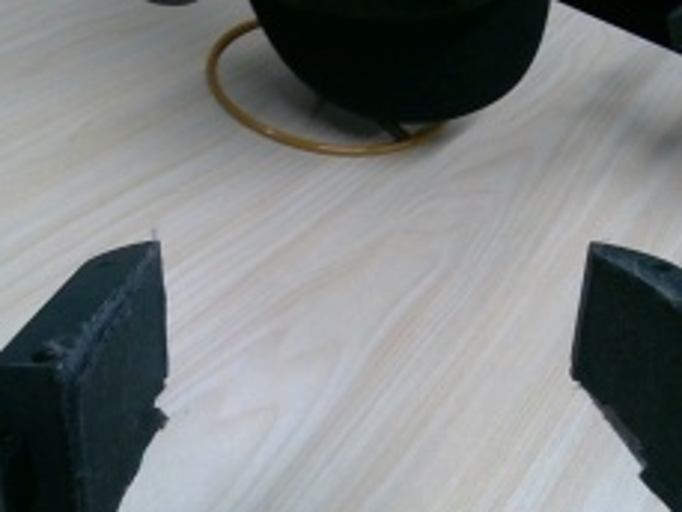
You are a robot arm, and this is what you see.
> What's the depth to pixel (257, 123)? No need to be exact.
Around 37 centimetres.
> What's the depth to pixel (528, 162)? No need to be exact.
Around 39 centimetres.
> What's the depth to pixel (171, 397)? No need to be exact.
Around 25 centimetres.
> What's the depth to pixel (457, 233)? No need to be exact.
Around 34 centimetres.
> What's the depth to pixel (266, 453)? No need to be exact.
Around 24 centimetres.
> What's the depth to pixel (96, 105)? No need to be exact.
Around 36 centimetres.
